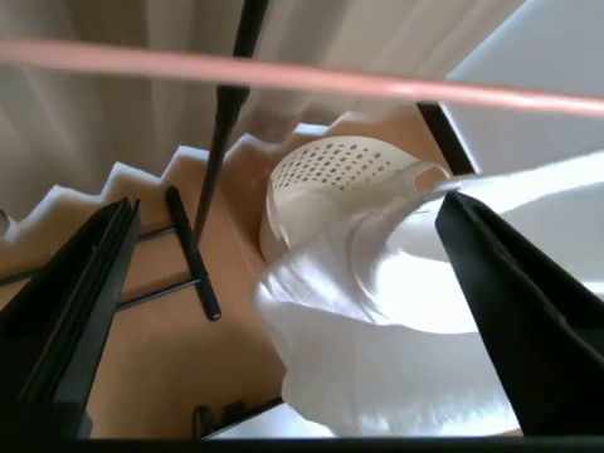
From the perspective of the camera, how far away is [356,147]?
1.073 metres

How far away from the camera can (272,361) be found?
1.092 metres

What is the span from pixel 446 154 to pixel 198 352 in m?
1.088

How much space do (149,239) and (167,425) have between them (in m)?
0.482

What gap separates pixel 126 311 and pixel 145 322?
0.191ft

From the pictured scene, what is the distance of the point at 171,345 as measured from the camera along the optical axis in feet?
3.379

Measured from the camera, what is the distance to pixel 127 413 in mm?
947

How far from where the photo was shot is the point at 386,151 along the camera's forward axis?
3.491ft

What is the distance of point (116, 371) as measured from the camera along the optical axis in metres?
0.972

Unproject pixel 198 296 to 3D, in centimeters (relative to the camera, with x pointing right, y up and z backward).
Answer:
(-28.5, -19.1, -109.1)

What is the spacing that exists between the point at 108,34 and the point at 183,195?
0.568 meters

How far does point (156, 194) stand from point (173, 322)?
36.4cm

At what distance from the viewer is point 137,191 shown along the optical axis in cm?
111.7

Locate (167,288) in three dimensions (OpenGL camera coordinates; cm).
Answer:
(-35.7, -16.6, -105.3)

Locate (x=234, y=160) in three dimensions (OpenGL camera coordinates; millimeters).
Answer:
(-215, 209, -1280)

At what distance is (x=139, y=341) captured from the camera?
3.317ft

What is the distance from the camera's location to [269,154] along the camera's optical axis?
132.3 centimetres
